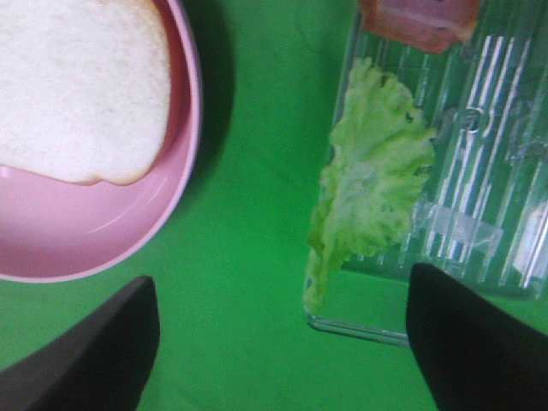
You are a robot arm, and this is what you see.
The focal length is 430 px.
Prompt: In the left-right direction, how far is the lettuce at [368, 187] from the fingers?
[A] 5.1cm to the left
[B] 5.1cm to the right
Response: B

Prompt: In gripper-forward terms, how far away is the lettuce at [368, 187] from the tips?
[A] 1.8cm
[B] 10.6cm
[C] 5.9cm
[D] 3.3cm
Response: B

